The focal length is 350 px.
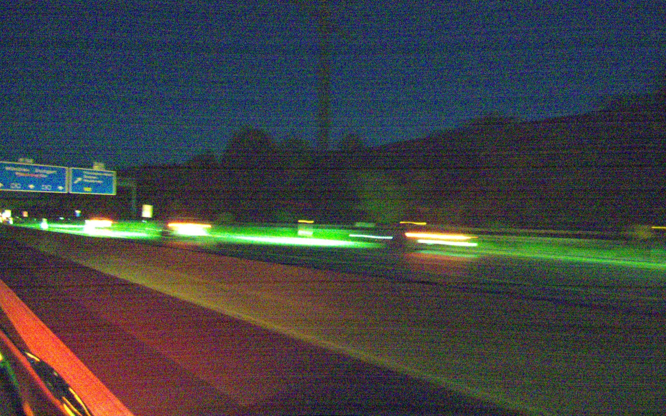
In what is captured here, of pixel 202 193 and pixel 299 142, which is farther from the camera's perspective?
pixel 202 193

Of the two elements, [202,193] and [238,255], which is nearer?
[238,255]

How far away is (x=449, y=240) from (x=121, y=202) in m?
81.8

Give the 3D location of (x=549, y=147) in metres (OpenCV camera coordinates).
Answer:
(14.96, -3.86, 23.29)

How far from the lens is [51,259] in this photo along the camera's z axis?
36.9ft

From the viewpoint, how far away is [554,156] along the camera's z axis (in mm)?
22616

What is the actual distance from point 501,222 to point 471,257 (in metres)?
11.3

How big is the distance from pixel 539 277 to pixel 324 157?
35.0 meters

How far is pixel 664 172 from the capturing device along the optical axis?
759 inches

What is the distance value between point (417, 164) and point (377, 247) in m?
15.6

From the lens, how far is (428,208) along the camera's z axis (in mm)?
26903

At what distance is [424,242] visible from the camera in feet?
54.0

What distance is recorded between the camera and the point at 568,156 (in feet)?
73.2

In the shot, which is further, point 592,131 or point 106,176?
point 106,176

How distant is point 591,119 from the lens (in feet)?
93.8

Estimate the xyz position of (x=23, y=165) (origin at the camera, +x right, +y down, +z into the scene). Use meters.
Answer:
(-47.88, -6.28, 54.44)

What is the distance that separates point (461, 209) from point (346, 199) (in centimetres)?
1072

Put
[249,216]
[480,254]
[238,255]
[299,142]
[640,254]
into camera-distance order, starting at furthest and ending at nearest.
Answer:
[299,142]
[249,216]
[640,254]
[480,254]
[238,255]

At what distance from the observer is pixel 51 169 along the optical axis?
187 feet

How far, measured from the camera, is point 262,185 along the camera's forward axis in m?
42.8

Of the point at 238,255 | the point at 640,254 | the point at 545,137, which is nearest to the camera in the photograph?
the point at 238,255

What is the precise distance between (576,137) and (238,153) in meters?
41.2

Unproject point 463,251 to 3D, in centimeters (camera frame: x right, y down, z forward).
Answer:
(593, 189, 1516)
